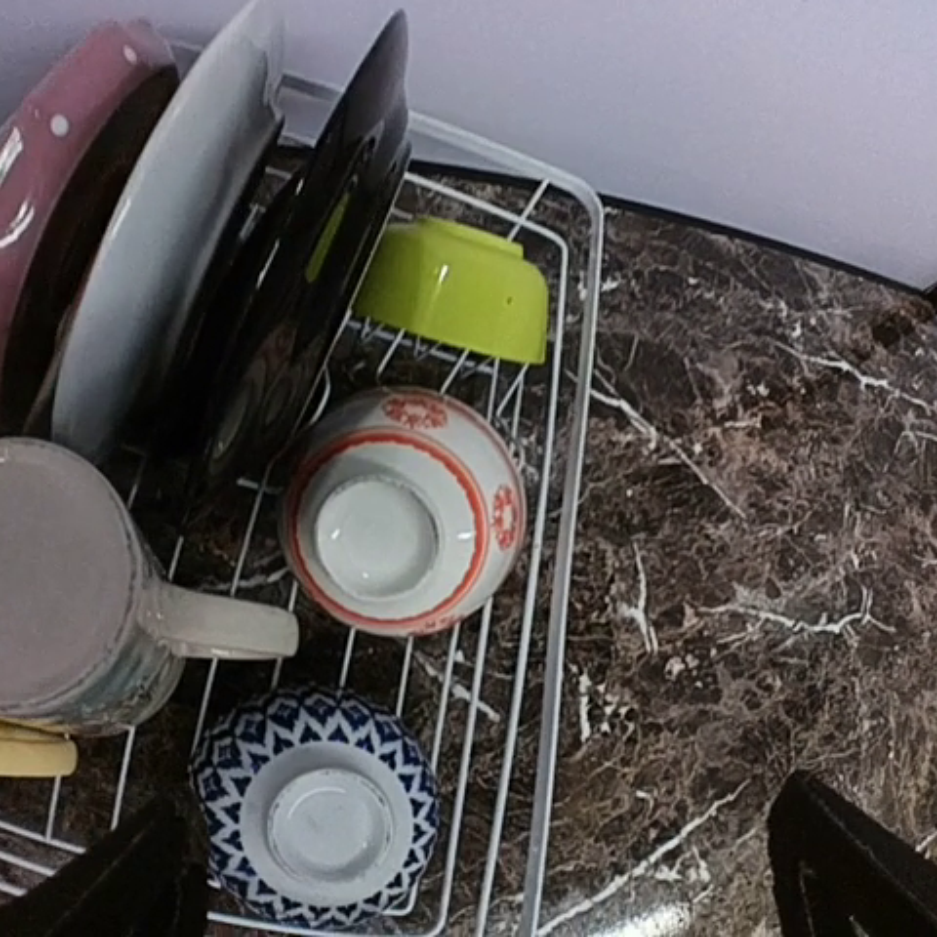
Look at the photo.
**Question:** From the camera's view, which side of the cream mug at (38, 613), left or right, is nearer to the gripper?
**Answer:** Right

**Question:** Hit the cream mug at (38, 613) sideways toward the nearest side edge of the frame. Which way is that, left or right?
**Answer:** Left

